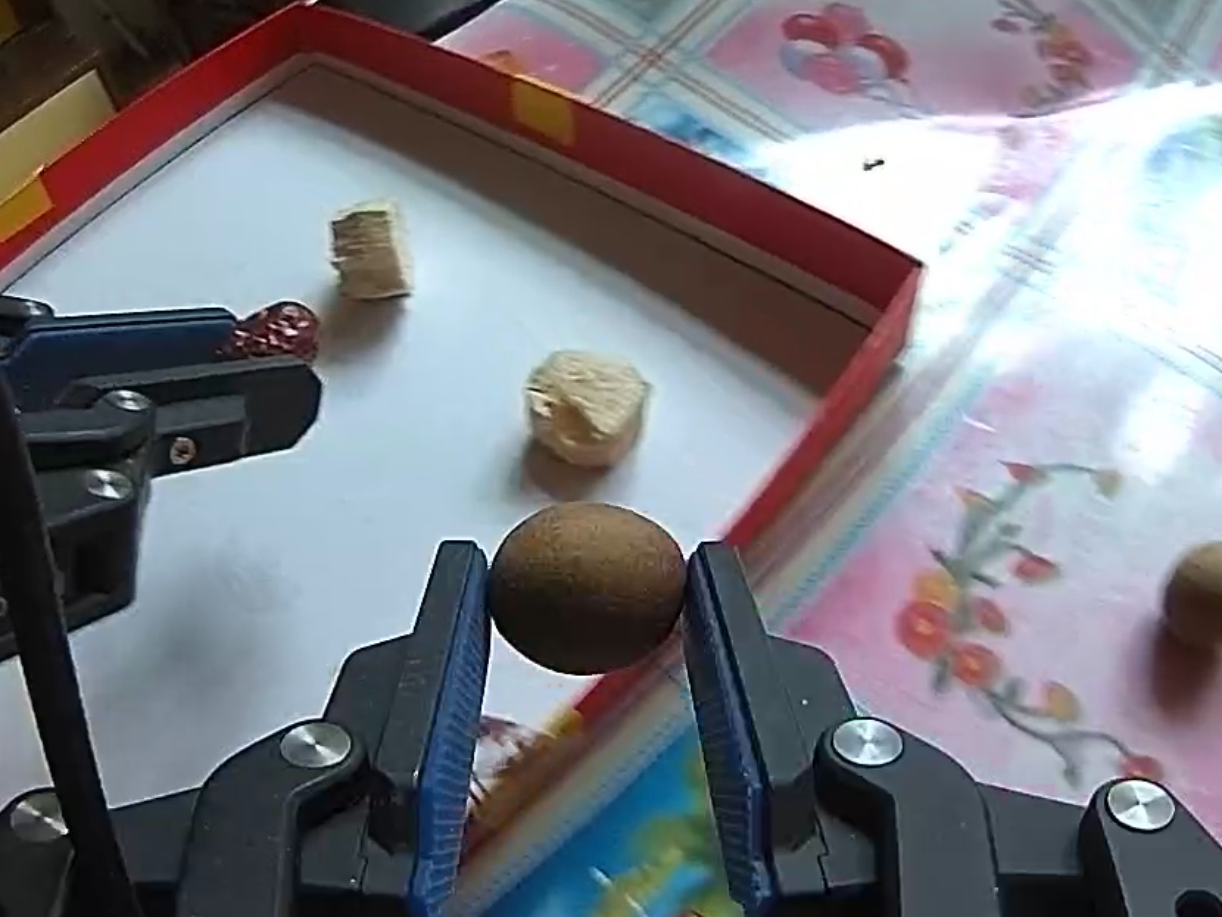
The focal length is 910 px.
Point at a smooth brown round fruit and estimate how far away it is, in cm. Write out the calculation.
Location: (591, 576)
Opposite edges: (586, 502), (586, 673)
Span in pixels = 673 - 502 = 171 px
Physical span ~ 2.3 cm
Distance from the camera = focal length * physical span / span in pixels = 910 * 2.3 / 171 = 12.2 cm
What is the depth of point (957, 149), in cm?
27.7
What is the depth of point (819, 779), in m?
0.077
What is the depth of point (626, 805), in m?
0.160
